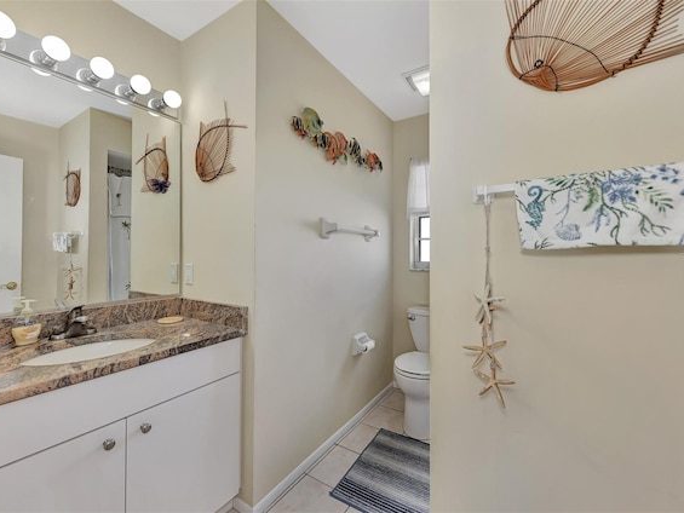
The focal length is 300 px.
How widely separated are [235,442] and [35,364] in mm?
840

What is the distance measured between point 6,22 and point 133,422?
156 cm

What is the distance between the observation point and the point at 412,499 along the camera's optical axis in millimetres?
1515

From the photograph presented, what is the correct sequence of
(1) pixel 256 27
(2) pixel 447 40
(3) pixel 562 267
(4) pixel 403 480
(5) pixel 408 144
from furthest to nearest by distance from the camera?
(5) pixel 408 144, (4) pixel 403 480, (1) pixel 256 27, (2) pixel 447 40, (3) pixel 562 267

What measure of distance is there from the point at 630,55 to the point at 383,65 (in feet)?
4.69

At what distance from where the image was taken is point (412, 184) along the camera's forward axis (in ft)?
8.58

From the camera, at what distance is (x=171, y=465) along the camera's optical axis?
1.14 metres

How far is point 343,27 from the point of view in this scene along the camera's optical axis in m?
1.60

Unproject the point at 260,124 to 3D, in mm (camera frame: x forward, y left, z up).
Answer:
(1417, 391, 636)

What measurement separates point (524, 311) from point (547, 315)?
6cm

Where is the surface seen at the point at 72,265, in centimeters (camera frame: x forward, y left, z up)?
(134, 124, -4)

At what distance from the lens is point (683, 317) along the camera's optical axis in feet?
2.44

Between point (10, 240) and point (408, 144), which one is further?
point (408, 144)

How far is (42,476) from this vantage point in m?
0.83

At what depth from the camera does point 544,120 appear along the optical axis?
885 mm

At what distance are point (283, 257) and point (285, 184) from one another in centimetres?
38

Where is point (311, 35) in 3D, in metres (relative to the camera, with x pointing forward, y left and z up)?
(1.66, 0.17, 1.24)

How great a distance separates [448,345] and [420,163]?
1.93 meters

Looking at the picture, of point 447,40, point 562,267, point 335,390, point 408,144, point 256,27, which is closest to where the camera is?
point 562,267

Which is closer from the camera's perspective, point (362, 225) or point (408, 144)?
point (362, 225)

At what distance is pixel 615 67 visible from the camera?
2.62ft

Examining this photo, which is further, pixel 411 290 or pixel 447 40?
pixel 411 290

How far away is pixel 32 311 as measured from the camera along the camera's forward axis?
118 cm
